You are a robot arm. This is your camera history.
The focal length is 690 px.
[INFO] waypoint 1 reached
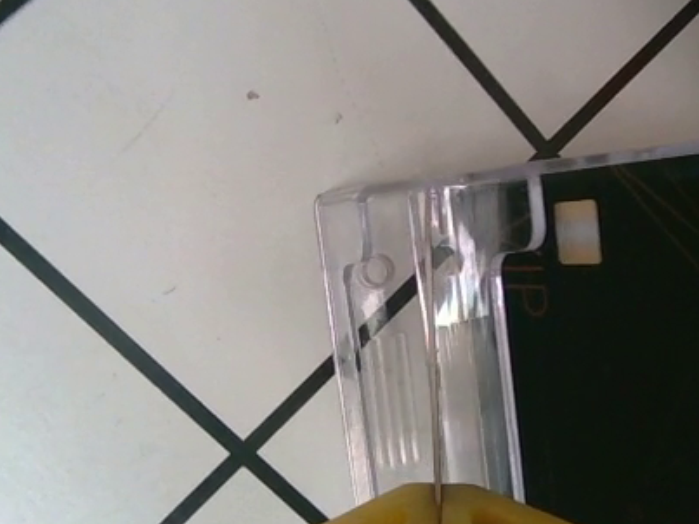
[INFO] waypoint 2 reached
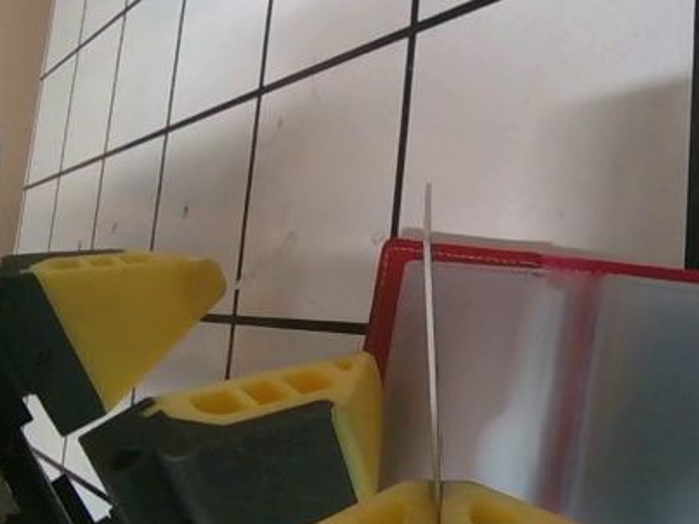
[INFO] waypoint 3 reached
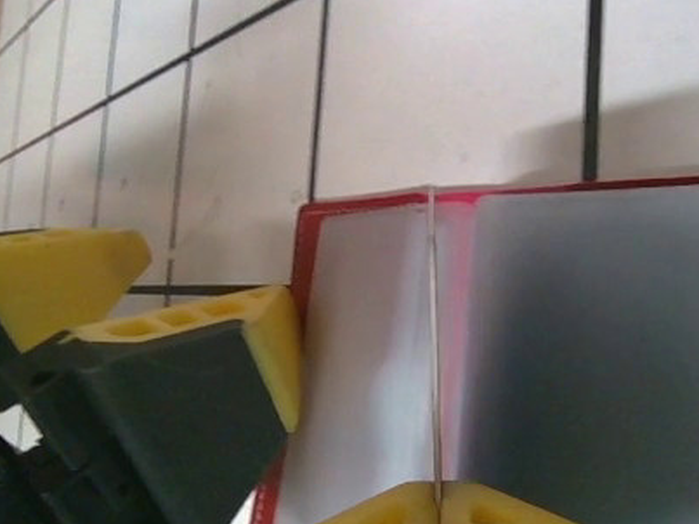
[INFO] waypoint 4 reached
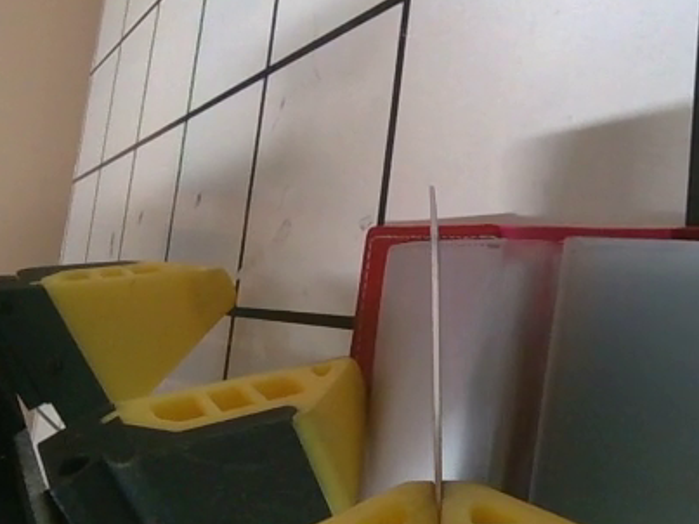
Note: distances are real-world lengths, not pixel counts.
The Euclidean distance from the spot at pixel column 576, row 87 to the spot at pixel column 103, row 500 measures 0.126 m.
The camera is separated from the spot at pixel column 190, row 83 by 0.383 m.
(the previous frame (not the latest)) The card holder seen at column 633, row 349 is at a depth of 0.110 m.
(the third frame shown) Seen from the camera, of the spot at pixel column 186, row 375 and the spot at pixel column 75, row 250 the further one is the spot at pixel column 75, row 250.
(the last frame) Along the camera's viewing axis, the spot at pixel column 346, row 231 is 0.216 m out.
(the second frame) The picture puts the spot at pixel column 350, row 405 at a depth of 0.159 m.
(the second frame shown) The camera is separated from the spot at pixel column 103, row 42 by 0.509 m.
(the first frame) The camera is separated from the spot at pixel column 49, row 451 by 0.152 m.
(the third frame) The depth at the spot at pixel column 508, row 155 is 0.152 m.
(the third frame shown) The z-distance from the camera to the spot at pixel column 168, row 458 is 0.157 m.
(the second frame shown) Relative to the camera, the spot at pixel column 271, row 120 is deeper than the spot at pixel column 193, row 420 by 0.151 m.
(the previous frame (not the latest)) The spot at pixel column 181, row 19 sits 0.313 m from the camera.
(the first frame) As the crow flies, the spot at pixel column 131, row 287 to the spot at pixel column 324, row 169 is 0.049 m.
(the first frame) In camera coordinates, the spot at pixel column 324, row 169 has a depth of 0.156 m.
